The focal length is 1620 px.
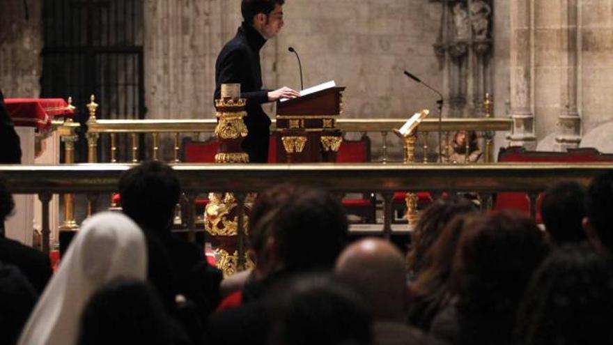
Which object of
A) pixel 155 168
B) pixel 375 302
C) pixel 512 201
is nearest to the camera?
pixel 375 302

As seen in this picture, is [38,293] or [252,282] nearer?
[252,282]

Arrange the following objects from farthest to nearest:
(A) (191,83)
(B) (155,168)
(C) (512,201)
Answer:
1. (A) (191,83)
2. (C) (512,201)
3. (B) (155,168)

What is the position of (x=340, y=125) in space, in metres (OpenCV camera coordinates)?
(0.33, -0.46, 15.59)

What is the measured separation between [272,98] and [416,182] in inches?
75.3

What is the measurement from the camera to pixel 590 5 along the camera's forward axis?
16078 mm

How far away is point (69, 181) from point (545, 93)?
30.3ft

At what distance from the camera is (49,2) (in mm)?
23219

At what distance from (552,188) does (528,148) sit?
10563 millimetres

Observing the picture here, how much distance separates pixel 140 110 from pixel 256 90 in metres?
12.4

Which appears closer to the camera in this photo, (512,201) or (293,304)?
(293,304)

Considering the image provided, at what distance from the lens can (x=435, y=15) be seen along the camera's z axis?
839 inches

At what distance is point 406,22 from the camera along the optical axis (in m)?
21.2

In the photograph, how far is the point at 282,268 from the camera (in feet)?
16.9

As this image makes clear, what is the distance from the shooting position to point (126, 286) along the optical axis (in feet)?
14.2

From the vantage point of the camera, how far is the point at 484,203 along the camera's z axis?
8562mm

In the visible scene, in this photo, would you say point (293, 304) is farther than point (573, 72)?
No

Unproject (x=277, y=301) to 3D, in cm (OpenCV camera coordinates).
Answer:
(-7, 30, 379)

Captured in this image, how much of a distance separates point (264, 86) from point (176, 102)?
149cm

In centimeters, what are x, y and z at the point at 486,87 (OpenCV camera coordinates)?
(231, -109, 2078)

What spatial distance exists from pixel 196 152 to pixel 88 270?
11019mm

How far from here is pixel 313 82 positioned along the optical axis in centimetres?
2059

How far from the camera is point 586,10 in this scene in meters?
16.1
